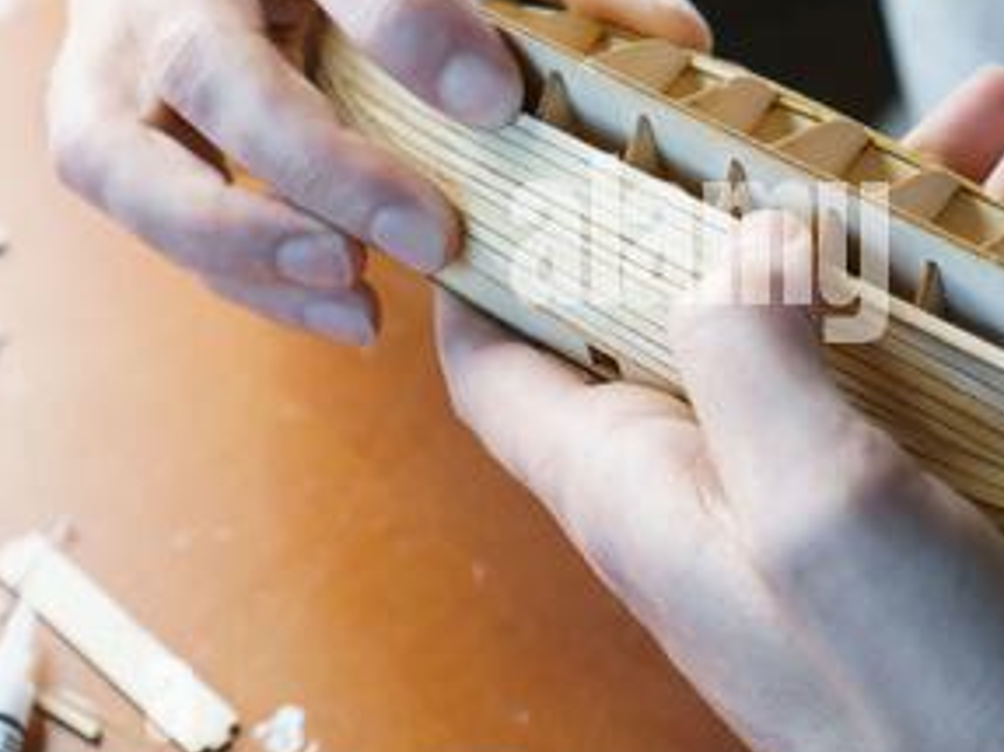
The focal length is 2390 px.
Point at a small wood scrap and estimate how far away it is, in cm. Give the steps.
Pixel: (117, 645)
Opposite edges: (5, 547), (225, 746)
Span in pixels = √((225 − 5)² + (746 − 547)²) = 297 px
True span ≈ 6.0 cm
Depth = focal length × true span ÷ span in pixels = 2390 × 6.0 ÷ 297 = 48.3 cm
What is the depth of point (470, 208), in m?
0.465
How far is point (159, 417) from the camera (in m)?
0.528
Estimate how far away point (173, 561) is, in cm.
50.0
